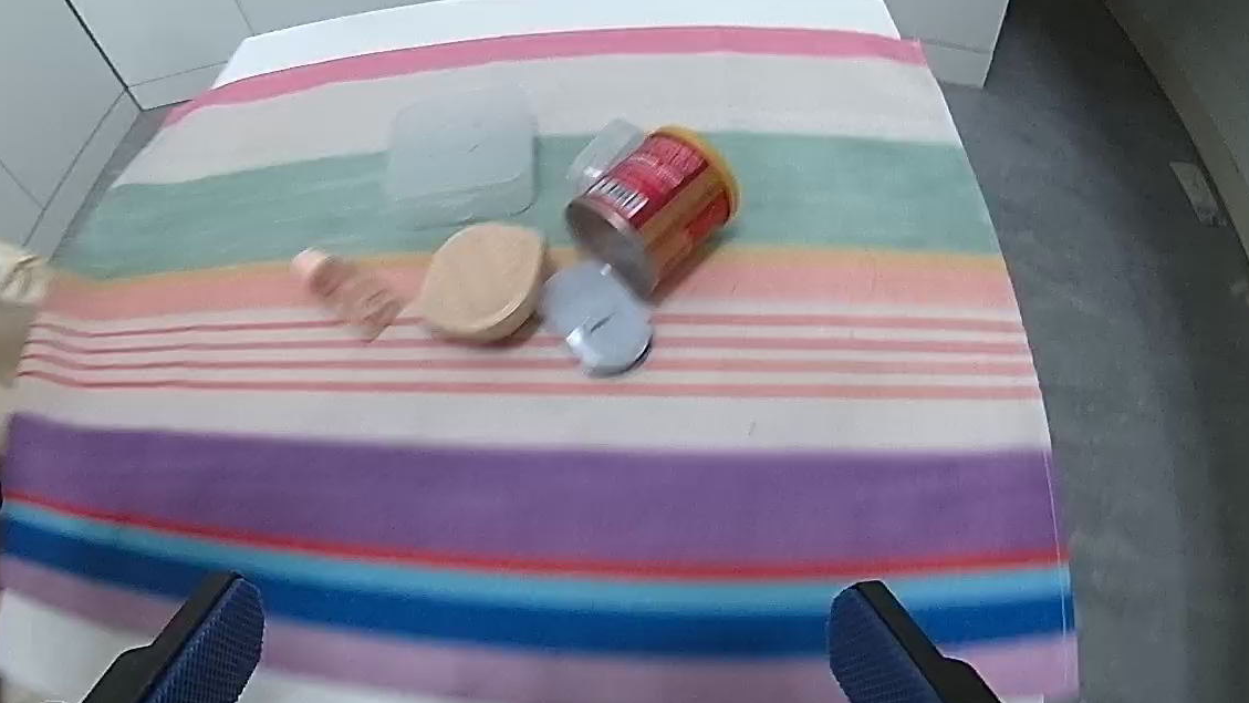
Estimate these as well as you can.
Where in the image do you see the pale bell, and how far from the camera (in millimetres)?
This photo doesn't show any pale bell.

Please report the distance between the lens and the striped cloth at (x=528, y=486).
286 mm

Work out how far the grey-blue disc is from the camera's viewpoint.
304 mm

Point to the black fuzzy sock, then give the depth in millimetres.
This photo doesn't show any black fuzzy sock.

Point to a beige powder puff, then give the depth in millimetres.
(x=486, y=281), 316 mm

